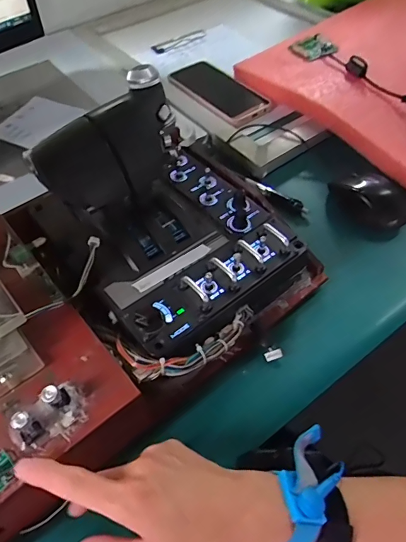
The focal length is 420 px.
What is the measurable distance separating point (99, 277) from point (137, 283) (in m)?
0.04

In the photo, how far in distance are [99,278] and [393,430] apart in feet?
3.92

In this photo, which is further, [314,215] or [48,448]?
[314,215]

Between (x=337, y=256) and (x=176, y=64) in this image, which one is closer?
(x=337, y=256)

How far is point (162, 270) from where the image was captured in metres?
0.38

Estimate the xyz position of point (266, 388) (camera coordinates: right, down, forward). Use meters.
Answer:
(0.060, 0.111, 0.399)

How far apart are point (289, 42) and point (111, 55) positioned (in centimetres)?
30.2

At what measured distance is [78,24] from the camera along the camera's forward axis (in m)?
0.77

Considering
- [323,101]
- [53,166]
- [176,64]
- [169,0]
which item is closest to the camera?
[53,166]

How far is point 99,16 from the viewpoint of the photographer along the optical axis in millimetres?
753

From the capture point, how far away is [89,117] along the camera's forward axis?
1.267ft

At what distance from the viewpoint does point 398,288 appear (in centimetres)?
47.5

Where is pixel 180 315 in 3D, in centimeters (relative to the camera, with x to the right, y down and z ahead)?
(-1.8, 3.7, 34.6)

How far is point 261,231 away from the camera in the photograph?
0.39 m

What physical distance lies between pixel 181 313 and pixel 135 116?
0.19m

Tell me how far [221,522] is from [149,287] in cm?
18.7

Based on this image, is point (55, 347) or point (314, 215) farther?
point (314, 215)

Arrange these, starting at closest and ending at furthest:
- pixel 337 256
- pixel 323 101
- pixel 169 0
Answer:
1. pixel 337 256
2. pixel 323 101
3. pixel 169 0

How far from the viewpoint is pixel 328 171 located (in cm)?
56.3

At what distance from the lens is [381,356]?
1180mm

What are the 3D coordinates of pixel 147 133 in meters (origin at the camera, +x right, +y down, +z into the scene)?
(-0.053, -0.131, 0.400)

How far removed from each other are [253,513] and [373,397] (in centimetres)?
112.9

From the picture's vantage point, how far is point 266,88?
2.076ft
